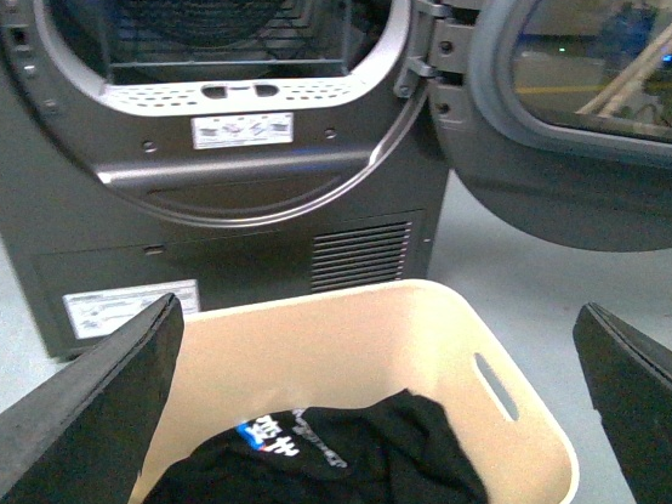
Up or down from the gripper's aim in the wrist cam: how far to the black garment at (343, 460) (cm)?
Approximately 35.5 cm down.

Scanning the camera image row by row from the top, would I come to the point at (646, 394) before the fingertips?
No.

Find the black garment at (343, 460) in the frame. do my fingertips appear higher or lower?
The fingertips are higher in the frame.

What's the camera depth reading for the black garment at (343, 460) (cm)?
The black garment at (343, 460) sits about 45.7 cm away.

